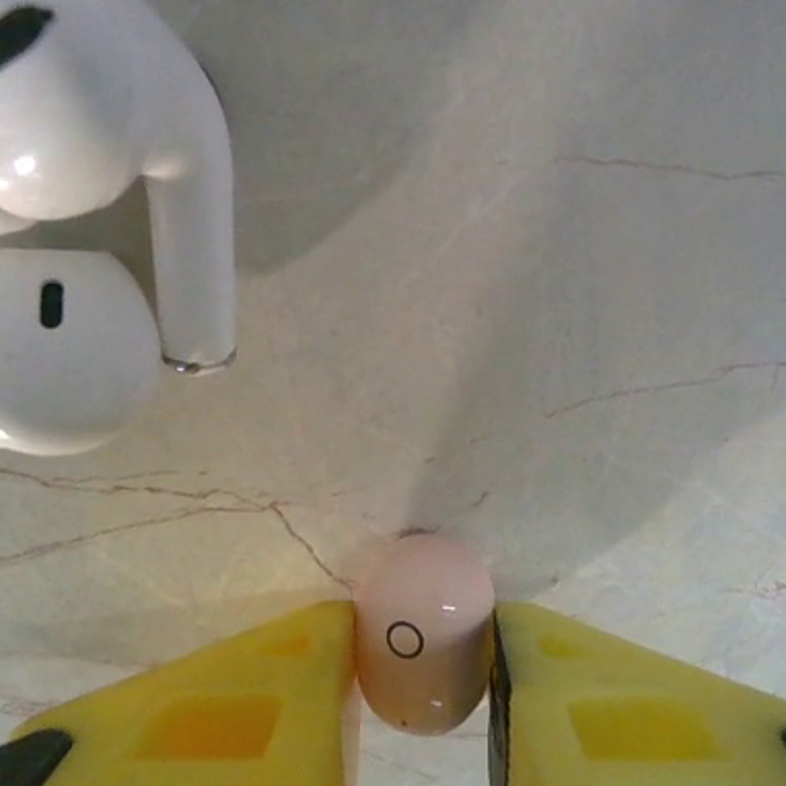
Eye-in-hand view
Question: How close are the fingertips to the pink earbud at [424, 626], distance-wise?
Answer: 9 millimeters

